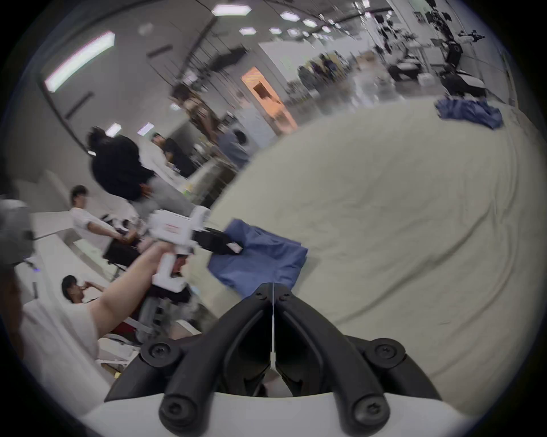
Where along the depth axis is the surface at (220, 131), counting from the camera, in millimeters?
1281 mm.
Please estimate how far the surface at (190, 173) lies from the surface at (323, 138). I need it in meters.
2.658 m.
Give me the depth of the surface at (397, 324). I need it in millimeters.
161 mm.
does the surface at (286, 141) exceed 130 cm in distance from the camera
Nope.
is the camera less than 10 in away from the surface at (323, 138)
Nope.
